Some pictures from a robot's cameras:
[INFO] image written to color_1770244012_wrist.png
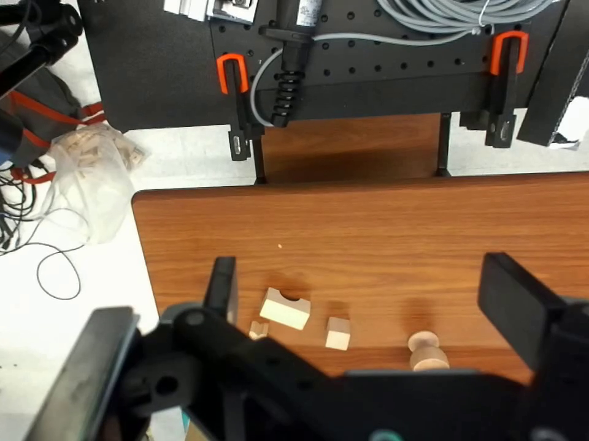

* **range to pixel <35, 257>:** 159.1cm
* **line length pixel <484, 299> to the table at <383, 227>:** 40.5cm
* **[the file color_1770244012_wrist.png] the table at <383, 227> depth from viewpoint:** 56.2cm
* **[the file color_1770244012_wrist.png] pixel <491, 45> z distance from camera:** 45.8cm
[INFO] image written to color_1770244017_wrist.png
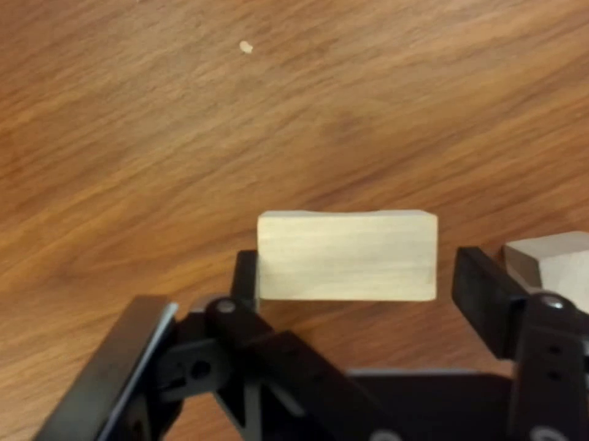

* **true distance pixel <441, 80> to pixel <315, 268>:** 9.2cm
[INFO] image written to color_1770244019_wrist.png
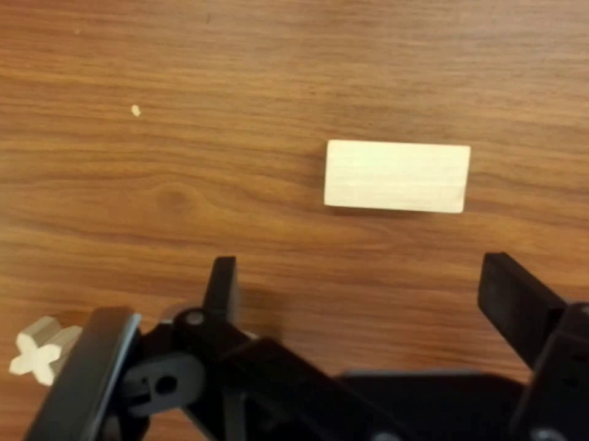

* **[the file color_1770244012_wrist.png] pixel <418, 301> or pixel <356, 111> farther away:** pixel <418, 301>
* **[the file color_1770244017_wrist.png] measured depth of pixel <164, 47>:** 18.6cm
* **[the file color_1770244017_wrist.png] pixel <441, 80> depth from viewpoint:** 17.8cm
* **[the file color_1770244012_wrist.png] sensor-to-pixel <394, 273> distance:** 58.9cm
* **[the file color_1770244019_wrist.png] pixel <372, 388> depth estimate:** 9.0cm
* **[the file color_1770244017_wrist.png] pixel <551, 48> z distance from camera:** 17.4cm
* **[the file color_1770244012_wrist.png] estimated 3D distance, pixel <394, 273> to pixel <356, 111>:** 21.9cm
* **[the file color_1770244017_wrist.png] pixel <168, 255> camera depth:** 19.6cm
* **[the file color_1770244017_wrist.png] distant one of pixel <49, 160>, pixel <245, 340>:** pixel <49, 160>
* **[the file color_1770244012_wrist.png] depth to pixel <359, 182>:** 55.6cm
